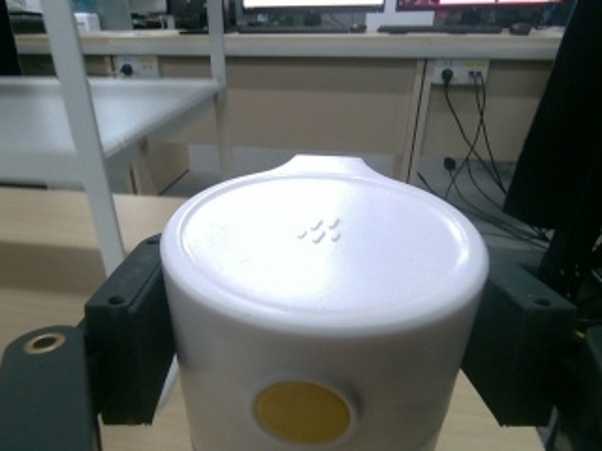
[request] Looking at this photo, would you say the white lidded cup located at (324, 311) is nearer to the camera than the spot at pixel (597, 94)?
[reply] Yes
[request] Looking at this photo, would you say the spot at pixel (569, 128) is nearer to the camera than the spot at pixel (29, 203)?
[reply] No
[request] Looking at this photo, would you say the spot at pixel (21, 220) is nearer to the camera than the spot at pixel (125, 327)?
[reply] No
[request] Check whether the distance from the camera to the spot at pixel (467, 46) exceeds 200 centimeters.
[reply] No
[request] 200 centimeters: is the spot at pixel (461, 111) farther than that from the camera?
[reply] No
[request] The white lidded cup located at (324, 311) and the spot at pixel (461, 111): distance?
[reply] 147.3 centimeters
